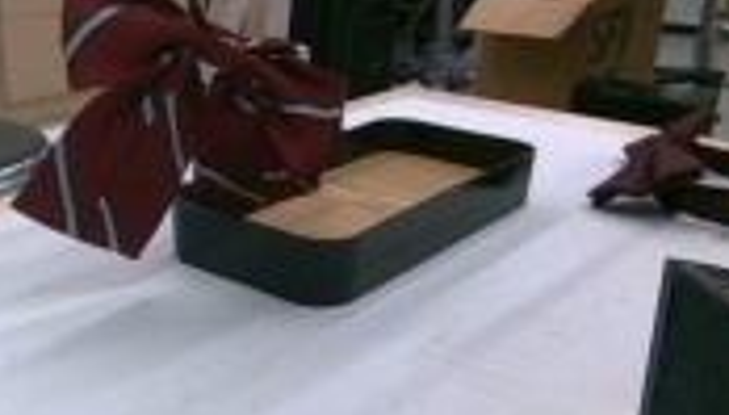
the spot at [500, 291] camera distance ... 40.6 centimeters
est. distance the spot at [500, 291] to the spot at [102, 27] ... 20.0 centimeters
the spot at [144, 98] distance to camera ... 34.8 centimeters
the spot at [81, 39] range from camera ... 32.5 centimeters
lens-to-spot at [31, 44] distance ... 284.4 centimeters
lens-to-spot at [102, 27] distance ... 32.8 centimeters
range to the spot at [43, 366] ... 31.2 centimeters
